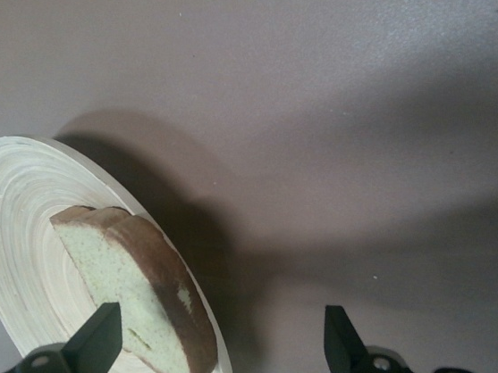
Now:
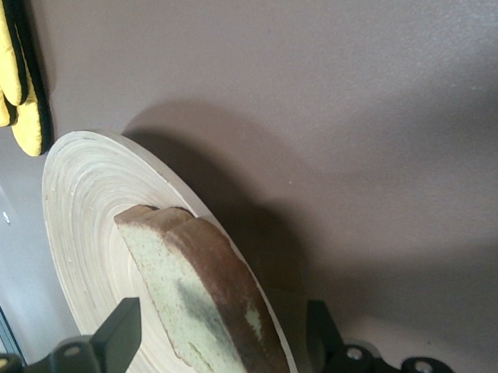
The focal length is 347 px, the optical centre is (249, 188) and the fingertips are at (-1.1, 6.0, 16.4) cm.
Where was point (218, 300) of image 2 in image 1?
[154, 283]
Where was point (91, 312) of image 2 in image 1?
[23, 316]
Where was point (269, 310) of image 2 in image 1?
[197, 289]
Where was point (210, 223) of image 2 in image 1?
[146, 219]
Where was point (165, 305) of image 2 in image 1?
[104, 297]
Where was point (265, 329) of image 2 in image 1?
[194, 304]
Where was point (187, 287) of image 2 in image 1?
[126, 276]
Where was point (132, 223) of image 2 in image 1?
[71, 223]
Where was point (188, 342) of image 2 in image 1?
[127, 328]
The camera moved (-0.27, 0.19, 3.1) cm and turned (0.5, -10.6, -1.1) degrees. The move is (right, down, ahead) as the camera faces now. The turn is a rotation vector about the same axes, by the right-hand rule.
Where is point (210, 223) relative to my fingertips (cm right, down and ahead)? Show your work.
Same point in image 1: (146, 219)
Lens distortion: small
Corrected for the turn = (146, 219) rotated by (-0.5, 10.6, 1.1) degrees = (212, 220)
Parallax in y = 220 - 223 = -3 px, too small to triangulate
Depth: about 16.1 cm
Right of the camera = (x - centre x) * depth / focal length = (210 - 249) * 16.1 / 347 = -1.8 cm
Down from the camera = (y - centre y) * depth / focal length = (223 - 188) * 16.1 / 347 = 1.6 cm
Offset = (right, down, depth) - fingertips = (-1.8, 1.6, 16.1) - (-1.1, 6.0, 16.4) = (-0.7, -4.4, -0.3) cm
Between the fingers? no
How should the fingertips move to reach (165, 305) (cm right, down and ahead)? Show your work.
Same point in image 1: (104, 297)
Lens distortion: small
Corrected for the turn = (104, 297) rotated by (-0.5, 10.6, 1.1) degrees = (173, 292)
Parallax in y = 292 - 305 = -13 px
Pixels from centre = 292 - 188 = 104 px
Depth = (focal length * move down - pixels from centre * move ahead) / parallax = (347 * 0.19 - 104 * 3.1) / (-13) = (65.93 - 322.4) / (-13) = -256.47 / (-13) = 19.7 cm
Right of the camera = (x - centre x) * depth / focal length = (165 - 249) * 19.7 / 347 = -4.8 cm
Down from the camera = (y - centre y) * depth / focal length = (305 - 188) * 19.7 / 347 = 6.6 cm
Offset = (right, down, depth) - fingertips = (-4.8, 6.6, 19.7) - (-1.1, 6.0, 16.4) = (-3.7, 0.6, 3.3) cm
Between the fingers? no
